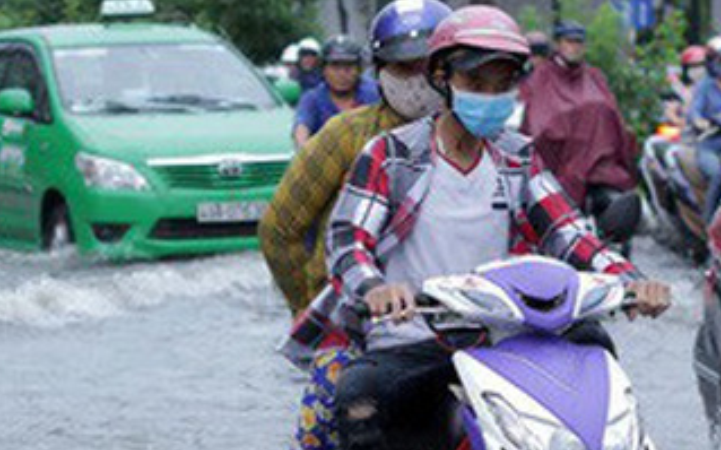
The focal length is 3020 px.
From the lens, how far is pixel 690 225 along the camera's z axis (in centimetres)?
2001

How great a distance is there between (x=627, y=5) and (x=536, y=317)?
57.6 meters

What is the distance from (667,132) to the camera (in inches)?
854

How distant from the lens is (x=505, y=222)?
24.5 feet

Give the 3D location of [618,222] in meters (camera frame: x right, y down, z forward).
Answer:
(0.61, -0.01, 7.22)

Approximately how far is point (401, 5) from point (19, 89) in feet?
39.4

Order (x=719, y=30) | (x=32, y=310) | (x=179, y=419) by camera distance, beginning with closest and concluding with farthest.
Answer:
1. (x=179, y=419)
2. (x=32, y=310)
3. (x=719, y=30)

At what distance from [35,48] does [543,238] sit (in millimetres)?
12732

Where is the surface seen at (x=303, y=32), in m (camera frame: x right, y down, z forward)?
(-0.85, -2.89, 45.56)

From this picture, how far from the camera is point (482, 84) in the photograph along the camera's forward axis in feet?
23.6

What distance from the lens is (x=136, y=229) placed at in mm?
18405

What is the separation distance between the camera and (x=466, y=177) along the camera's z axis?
24.4 ft

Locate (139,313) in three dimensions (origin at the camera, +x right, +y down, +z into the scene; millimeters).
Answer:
(-1229, 489, 16734)

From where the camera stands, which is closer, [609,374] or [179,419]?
[609,374]

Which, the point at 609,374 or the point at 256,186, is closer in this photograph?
the point at 609,374

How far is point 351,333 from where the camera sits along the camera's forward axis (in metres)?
7.59

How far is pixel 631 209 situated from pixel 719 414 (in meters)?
1.88

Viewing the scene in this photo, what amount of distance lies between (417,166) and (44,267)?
11.8 m

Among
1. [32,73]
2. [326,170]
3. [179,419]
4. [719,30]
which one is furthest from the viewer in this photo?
[719,30]

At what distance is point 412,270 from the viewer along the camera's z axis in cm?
742

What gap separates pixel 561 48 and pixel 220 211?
2.52m

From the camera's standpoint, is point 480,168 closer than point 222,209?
Yes

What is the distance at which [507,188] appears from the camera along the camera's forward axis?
24.4 ft
